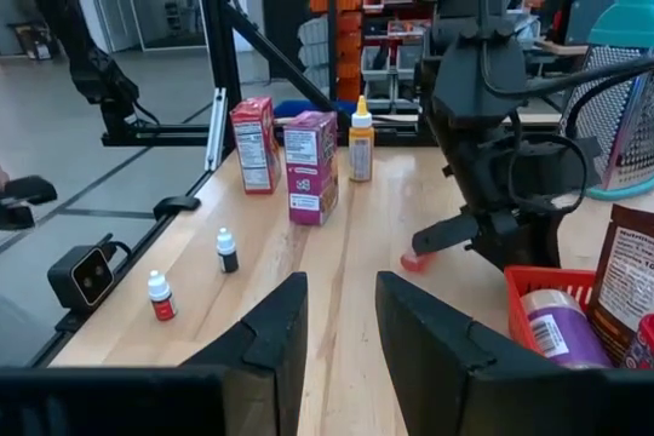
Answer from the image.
> gripper pushed 200 millimeters where it points... still short of the red cereal carton at pixel column 250, row 115?
1) No
2) Yes
2
> Does aligning the hand with the orange bin at pixel column 527, row 279 involve moving right?
1) Yes
2) No
1
> The brown packet — how much sideways and how much up or down to line up?
1) left by 210 millimeters, up by 73 millimeters
2) right by 210 millimeters, down by 73 millimeters
3) left by 210 millimeters, down by 73 millimeters
4) right by 210 millimeters, up by 73 millimeters
2
> Left/right offset of the red cereal carton at pixel column 250, row 115 with respect to the end effector?
1) right by 78 millimeters
2) left by 78 millimeters
2
> The white-capped small bottle at pixel column 225, row 242: left or right of the hand?
1) left
2) right
1
